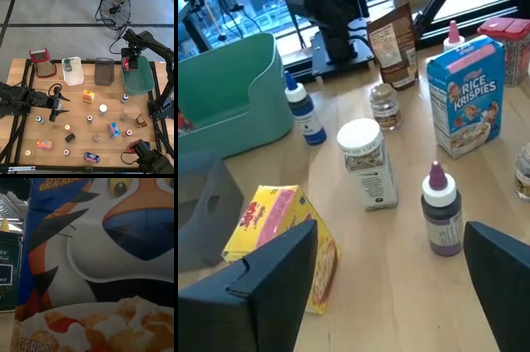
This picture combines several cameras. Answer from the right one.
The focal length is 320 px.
Operator check: the purple-capped bottle at x=441, y=209 left or right of TCP?
right
Operator check: the yellow box at x=261, y=217 left or right of TCP?
left
How far must you still advance to be level with the purple-capped bottle at x=441, y=209 in cm? Roughly is fine.
15
